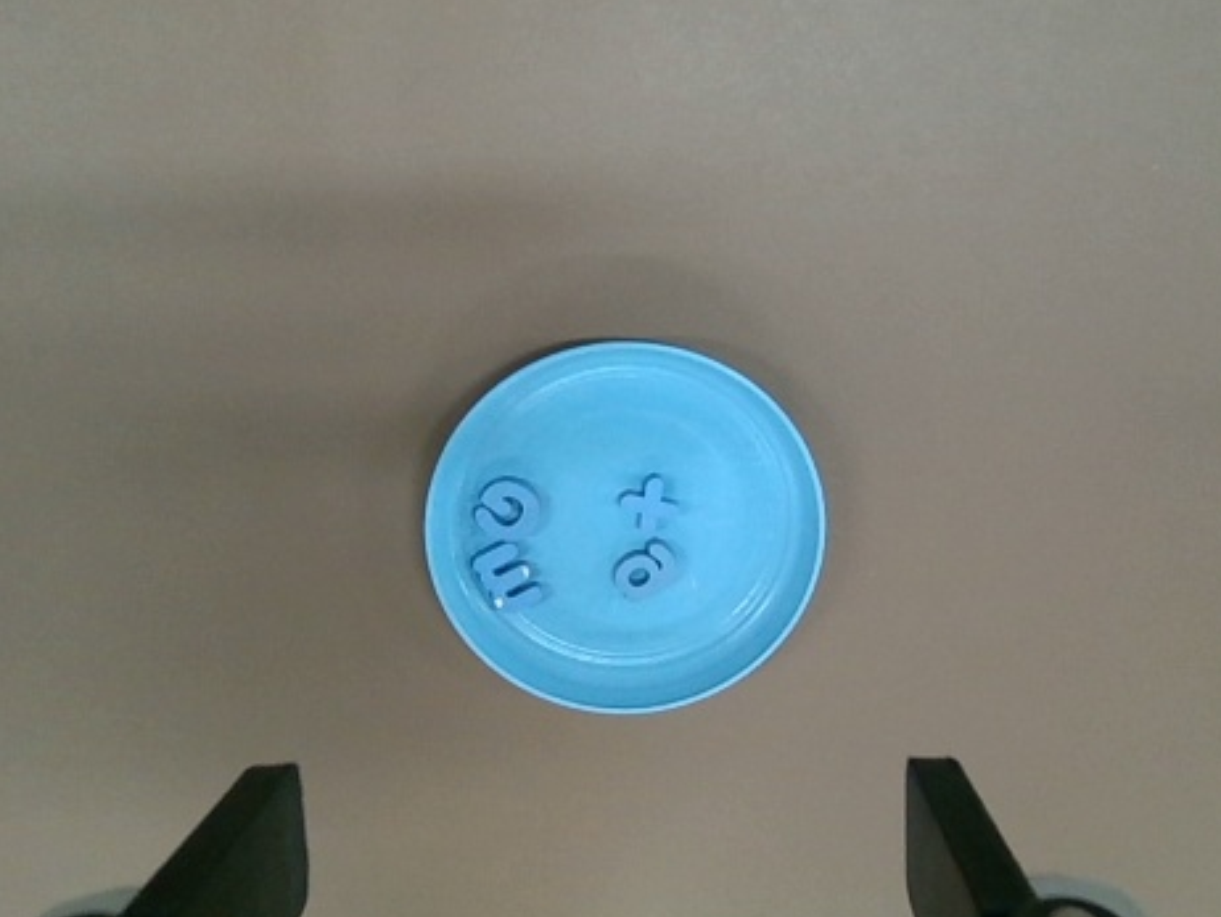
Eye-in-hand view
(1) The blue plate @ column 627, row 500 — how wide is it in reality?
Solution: ~19.7 centimeters
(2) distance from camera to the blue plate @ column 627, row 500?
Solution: ~51.9 centimeters
